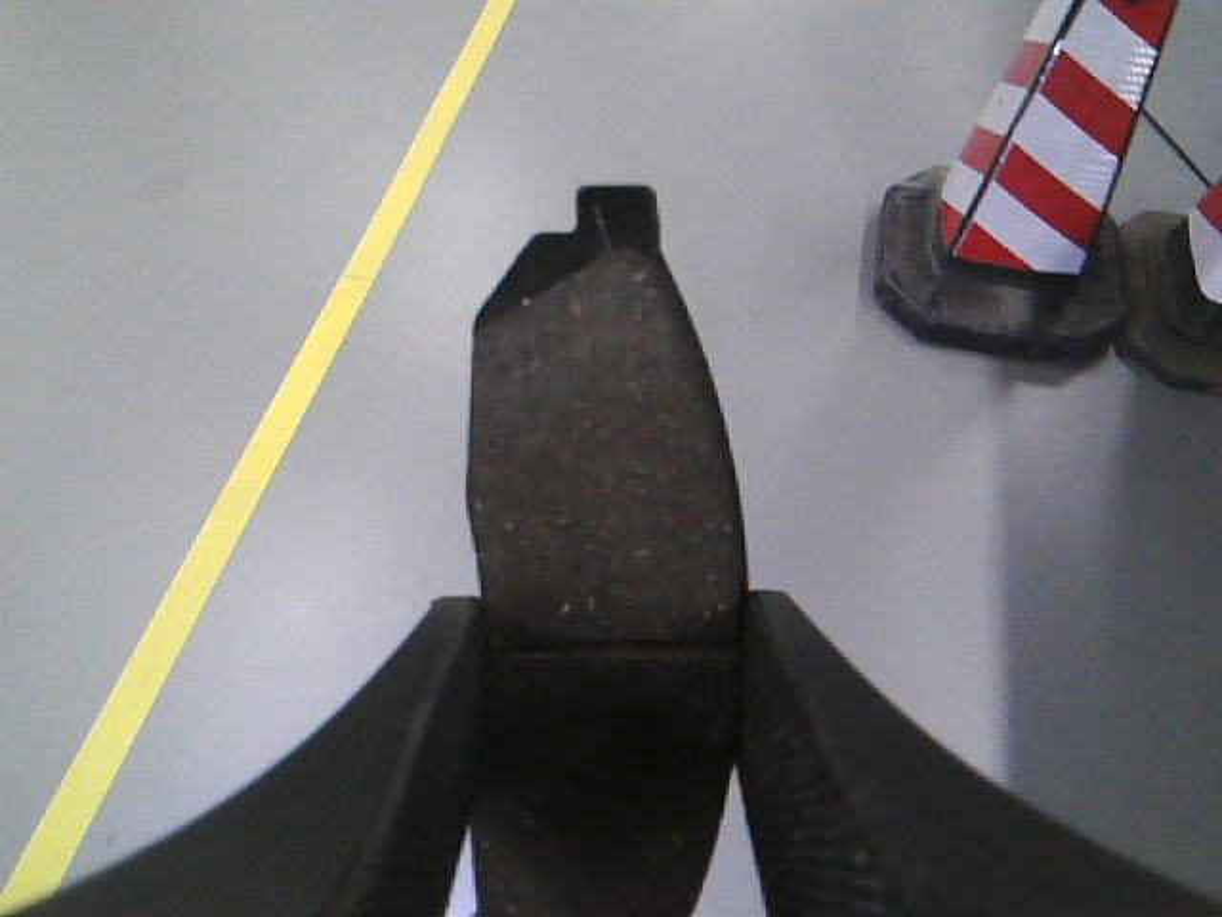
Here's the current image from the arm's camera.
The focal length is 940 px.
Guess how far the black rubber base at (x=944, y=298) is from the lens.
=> 1433 millimeters.
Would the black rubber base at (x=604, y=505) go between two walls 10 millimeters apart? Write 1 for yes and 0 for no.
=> 0
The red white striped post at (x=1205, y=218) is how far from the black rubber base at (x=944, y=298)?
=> 418 millimeters.
